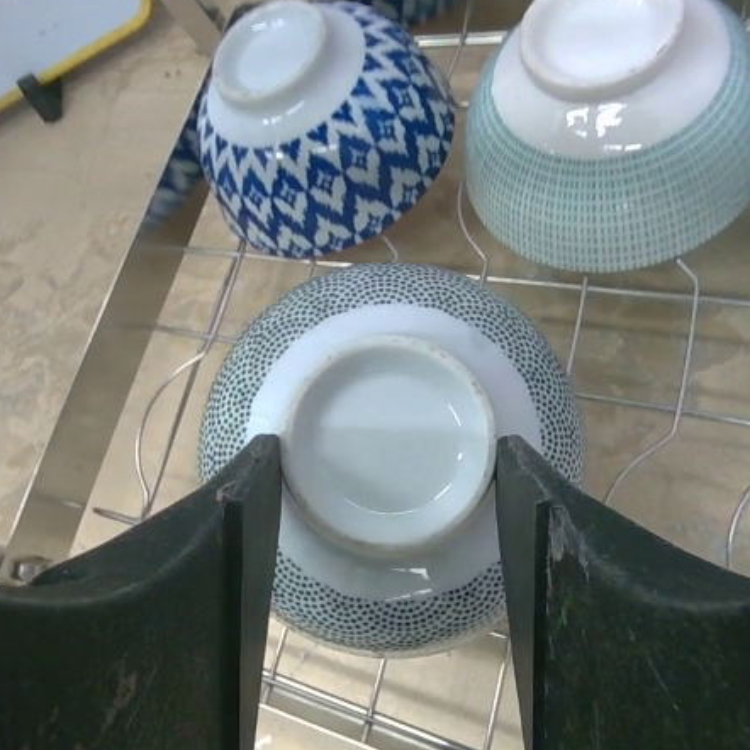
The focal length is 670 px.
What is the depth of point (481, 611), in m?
0.147
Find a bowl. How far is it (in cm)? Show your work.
Pixel: (387, 372)
Edge pixels: (289, 624), (477, 284)
Apparent size = √((477 − 289)² + (624 − 284)²) = 389 px
Real size ≈ 9.3 cm
Distance = focal length × real size ÷ apparent size = 670 × 9.3 ÷ 389 = 16.0 cm
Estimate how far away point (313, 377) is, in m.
0.144
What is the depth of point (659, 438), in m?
0.259
